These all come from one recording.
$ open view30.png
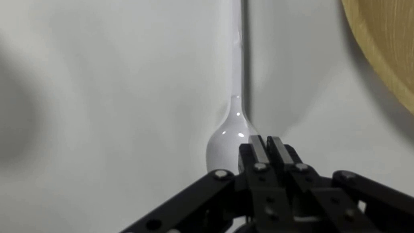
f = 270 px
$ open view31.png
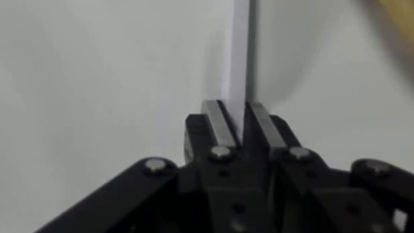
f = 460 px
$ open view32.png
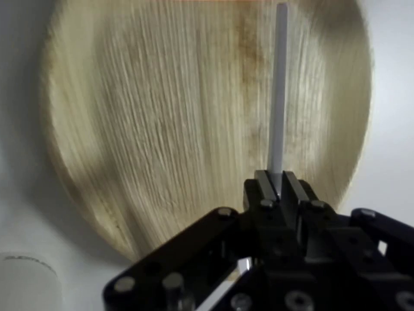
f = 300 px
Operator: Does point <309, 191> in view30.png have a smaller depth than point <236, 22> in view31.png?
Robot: Yes
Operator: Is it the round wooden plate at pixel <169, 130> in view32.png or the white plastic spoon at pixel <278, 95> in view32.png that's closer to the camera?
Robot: white plastic spoon
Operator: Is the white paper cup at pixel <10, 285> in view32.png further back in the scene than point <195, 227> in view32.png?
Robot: Yes
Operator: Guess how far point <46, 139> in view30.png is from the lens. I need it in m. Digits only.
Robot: 0.190
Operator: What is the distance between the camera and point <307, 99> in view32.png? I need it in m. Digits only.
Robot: 0.248
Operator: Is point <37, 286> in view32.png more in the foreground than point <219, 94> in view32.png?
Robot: Yes
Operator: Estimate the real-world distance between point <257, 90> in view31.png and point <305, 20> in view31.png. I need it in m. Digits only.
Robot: 0.030
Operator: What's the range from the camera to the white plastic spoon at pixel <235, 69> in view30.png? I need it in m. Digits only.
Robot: 0.170
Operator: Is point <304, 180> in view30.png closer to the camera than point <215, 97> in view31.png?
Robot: Yes
